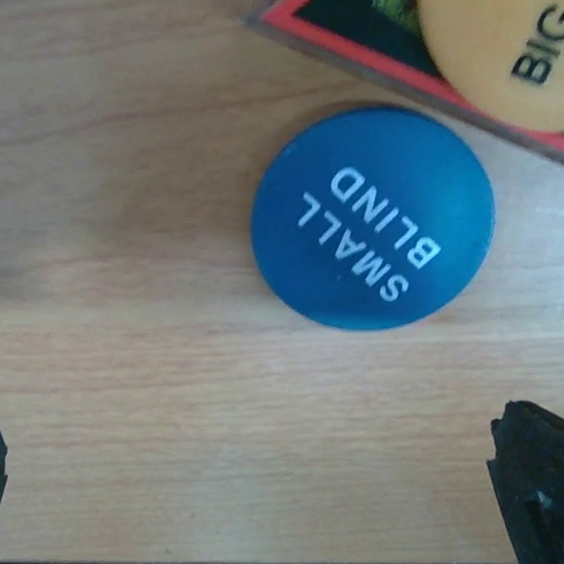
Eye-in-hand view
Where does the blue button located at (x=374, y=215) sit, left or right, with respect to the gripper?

right

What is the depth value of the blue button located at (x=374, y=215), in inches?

4.0 in

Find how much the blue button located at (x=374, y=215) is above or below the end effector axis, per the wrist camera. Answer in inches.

up 1.3 in

